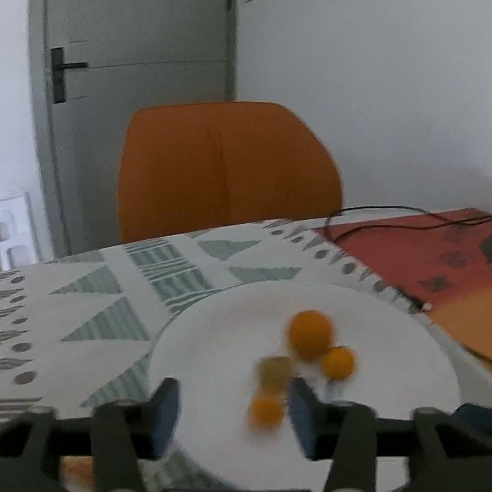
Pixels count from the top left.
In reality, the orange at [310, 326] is 3.4 cm wide.
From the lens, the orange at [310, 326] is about 27.6 cm away.
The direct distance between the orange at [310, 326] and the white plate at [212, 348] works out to 7.3 cm.
